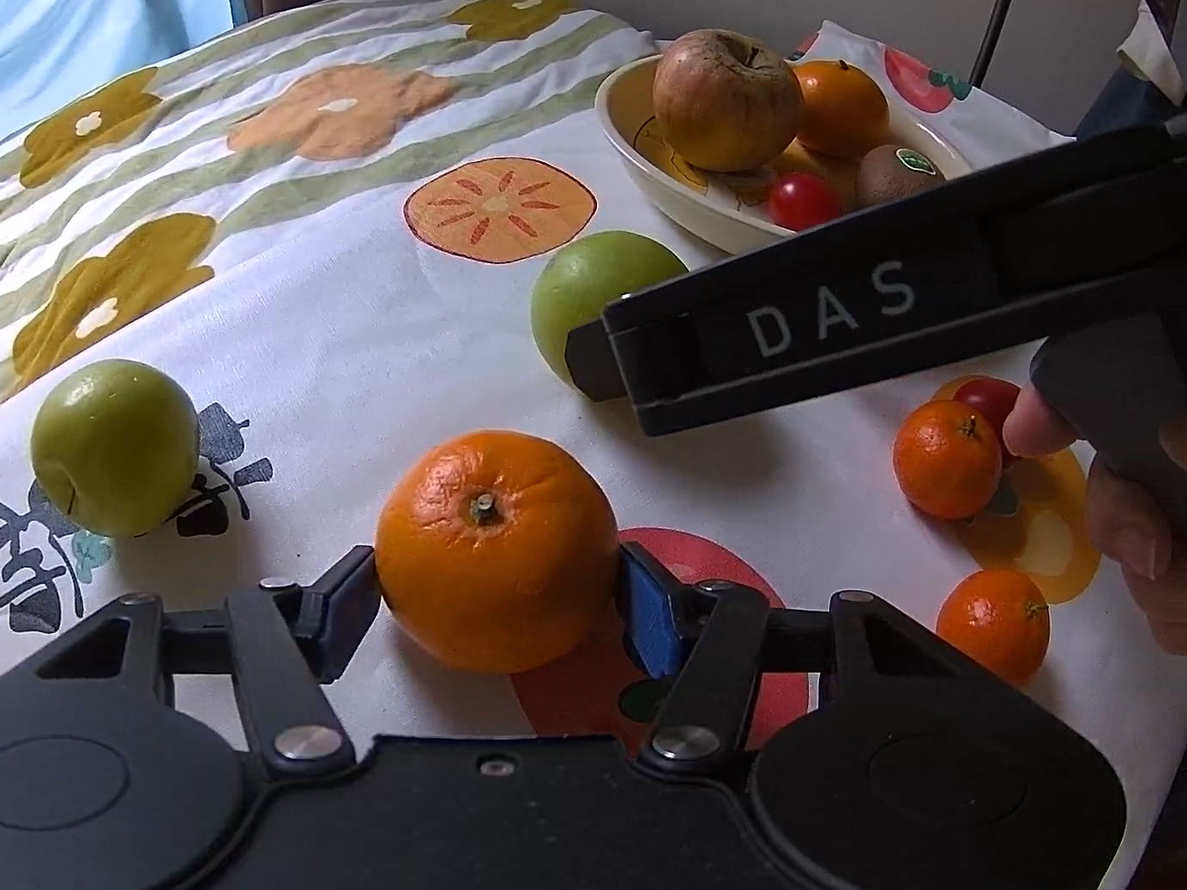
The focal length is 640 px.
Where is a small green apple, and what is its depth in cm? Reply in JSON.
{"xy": [115, 432], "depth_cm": 15.9}
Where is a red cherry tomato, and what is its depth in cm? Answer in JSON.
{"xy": [801, 200], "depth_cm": 23.0}
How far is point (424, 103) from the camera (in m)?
0.732
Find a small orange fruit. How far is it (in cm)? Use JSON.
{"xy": [497, 540], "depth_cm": 12.5}
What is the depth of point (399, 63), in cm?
81.2
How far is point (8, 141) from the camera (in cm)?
80.7
